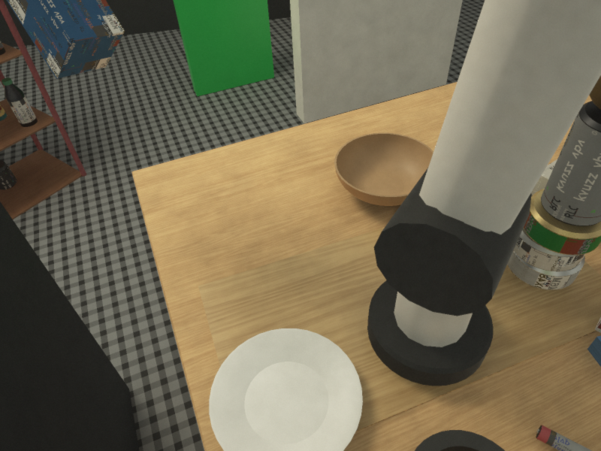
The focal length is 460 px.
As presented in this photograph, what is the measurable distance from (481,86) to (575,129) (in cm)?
22.9

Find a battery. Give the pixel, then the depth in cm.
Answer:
(558,440), 43.6 cm

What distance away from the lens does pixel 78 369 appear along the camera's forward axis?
848 millimetres

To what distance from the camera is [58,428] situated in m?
0.668

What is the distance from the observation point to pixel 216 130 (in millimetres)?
2051

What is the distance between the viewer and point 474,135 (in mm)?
303

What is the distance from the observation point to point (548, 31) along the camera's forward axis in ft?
0.792

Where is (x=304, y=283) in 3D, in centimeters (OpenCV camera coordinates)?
(0.5, 7.5, 59.5)

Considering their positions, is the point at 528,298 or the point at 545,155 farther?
the point at 528,298

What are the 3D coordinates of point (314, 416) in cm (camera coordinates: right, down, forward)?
(1.4, 19.6, 47.0)

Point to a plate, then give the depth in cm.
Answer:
(285,395), 48.8 cm

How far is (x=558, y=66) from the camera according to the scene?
253 millimetres

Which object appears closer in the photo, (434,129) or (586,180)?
(586,180)

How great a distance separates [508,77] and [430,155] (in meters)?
0.450

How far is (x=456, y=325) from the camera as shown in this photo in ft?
1.509

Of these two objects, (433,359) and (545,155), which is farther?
(433,359)

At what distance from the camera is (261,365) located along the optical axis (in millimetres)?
510

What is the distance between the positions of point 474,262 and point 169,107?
2.099 meters

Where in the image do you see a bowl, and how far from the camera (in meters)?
(382,167), 0.752 meters

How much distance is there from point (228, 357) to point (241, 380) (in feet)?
0.096
